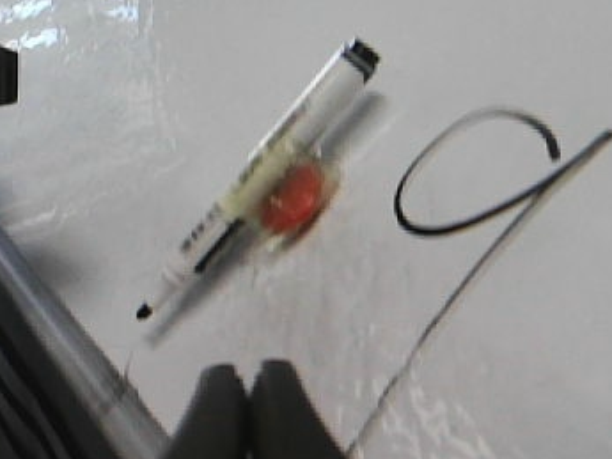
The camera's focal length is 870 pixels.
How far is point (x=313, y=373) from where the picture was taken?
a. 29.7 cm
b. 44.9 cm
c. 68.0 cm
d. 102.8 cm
a
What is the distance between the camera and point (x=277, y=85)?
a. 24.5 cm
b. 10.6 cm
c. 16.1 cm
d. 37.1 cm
d
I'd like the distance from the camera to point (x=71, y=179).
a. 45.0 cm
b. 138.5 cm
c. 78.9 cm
a
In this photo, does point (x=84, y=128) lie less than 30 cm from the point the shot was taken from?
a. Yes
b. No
b
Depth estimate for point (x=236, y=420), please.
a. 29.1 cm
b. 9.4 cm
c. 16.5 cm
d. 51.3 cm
b
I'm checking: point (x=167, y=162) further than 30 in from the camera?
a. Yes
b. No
b
